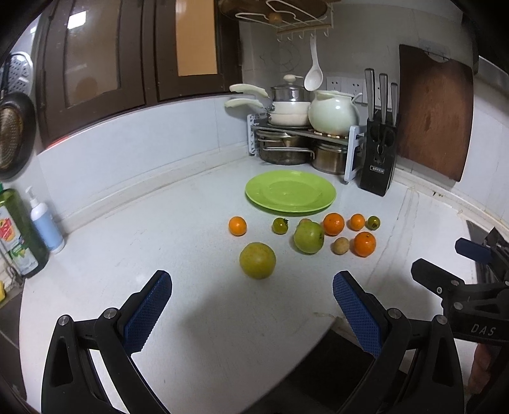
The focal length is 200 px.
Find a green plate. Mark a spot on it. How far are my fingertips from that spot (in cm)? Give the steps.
Where the fingertips would meet: at (252, 267), depth ~ 13.1 cm
Green plate: at (290, 192), depth ~ 47.7 cm
Forward = object depth - fingertip depth = 47.7 - 13.1 = 34.6 cm
Right of the fingertips ~ 9.4 cm
Down from the fingertips ~ -9.4 cm
Distance = sqrt(forward**2 + right**2 + down**2) = sqrt(34.6**2 + 9.4**2 + (-9.4)**2) = 37.1 cm
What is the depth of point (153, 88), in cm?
46.2
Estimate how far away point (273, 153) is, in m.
0.635
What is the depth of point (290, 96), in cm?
54.7
